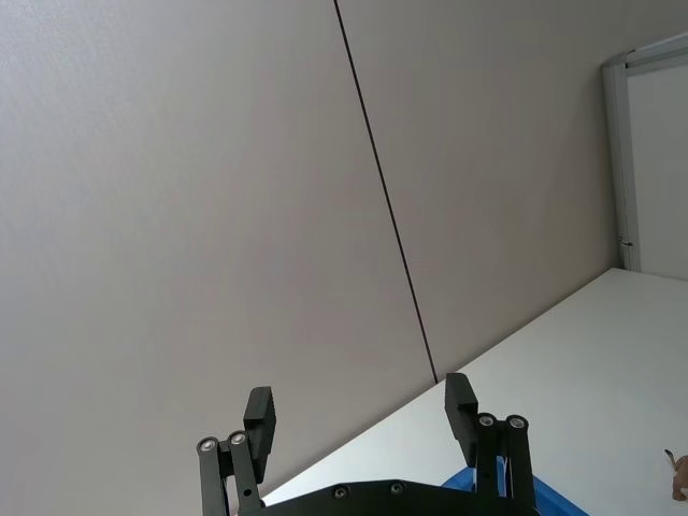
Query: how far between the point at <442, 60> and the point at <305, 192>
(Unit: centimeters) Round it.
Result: 25 centimeters
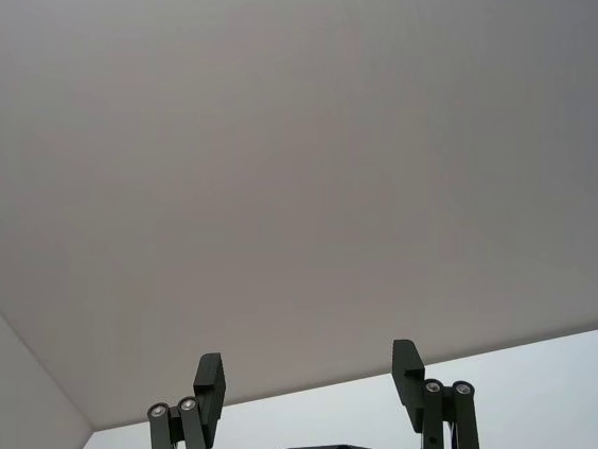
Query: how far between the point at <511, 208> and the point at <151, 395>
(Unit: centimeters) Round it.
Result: 45 centimeters
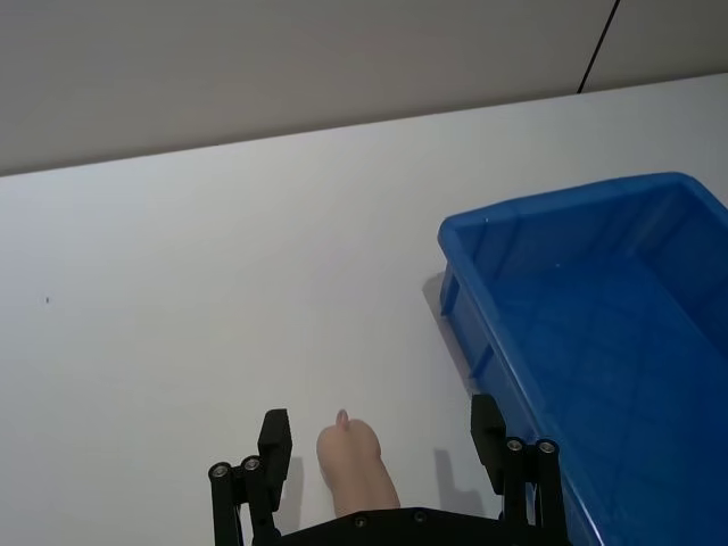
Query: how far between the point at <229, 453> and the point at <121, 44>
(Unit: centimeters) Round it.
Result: 28 centimeters
